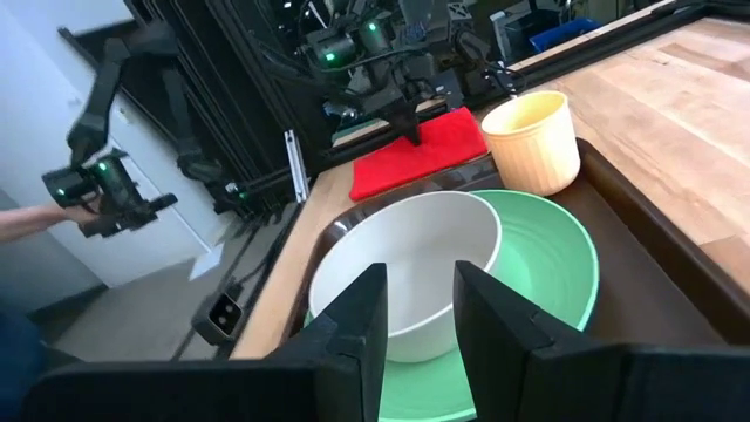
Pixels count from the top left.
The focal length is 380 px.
### left or right: which way must the green plate near (547,264) shift to be centred horizontally in the frame?
Left

### Would reaching the white bowl near (436,229) require the gripper fingertips to move farther than 10 centimetres in a straight line? Return a boolean.
True

